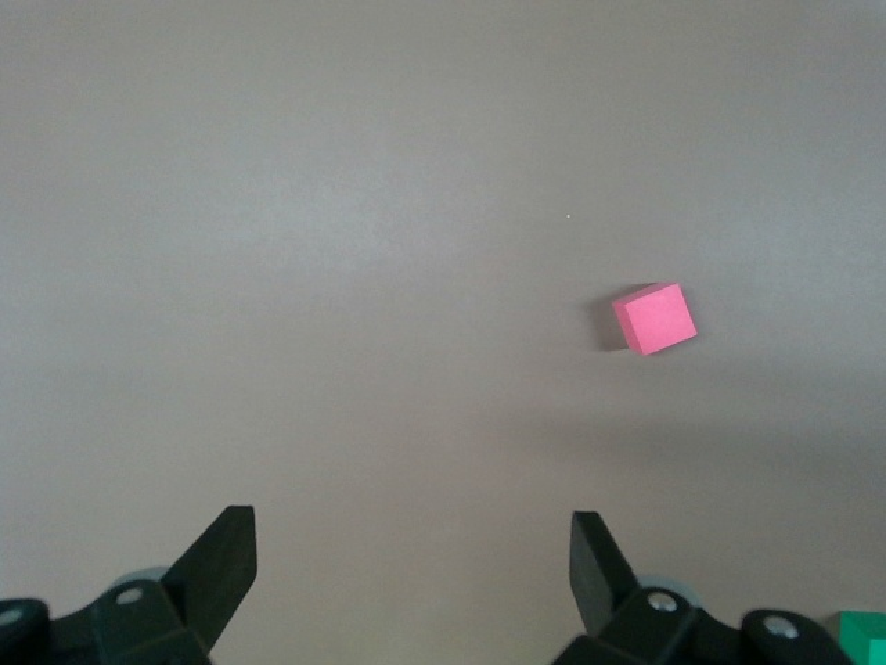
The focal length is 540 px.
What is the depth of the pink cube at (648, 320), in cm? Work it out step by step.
Actual size ≈ 6.7 cm
Endpoints: (624, 330), (686, 306)
Apparent size = √((686 - 624)² + (330 - 306)²) = 66 px
Distance from the camera = focal length × actual size / apparent size = 540 × 6.7 / 66 = 54.8 cm
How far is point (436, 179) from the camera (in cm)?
62.4
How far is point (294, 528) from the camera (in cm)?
68.9
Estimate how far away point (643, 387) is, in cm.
62.9
